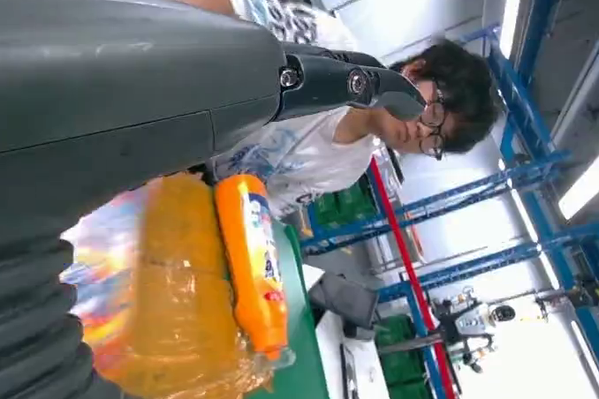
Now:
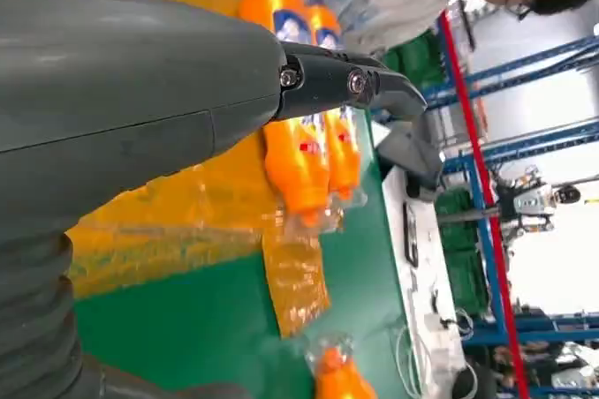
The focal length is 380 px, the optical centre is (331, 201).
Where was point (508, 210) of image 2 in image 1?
[451, 332]
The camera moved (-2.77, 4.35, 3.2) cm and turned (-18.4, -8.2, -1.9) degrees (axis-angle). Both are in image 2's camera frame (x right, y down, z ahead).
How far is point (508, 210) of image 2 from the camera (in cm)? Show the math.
Match in image 1: (451, 332)
Lens distortion: small
Corrected for the turn = (451, 332) rotated by (18.4, 8.2, 1.9) degrees = (503, 213)
Disparity in x = 503 - 508 = -5 px, too small to triangulate
Depth ~ 328.1 cm
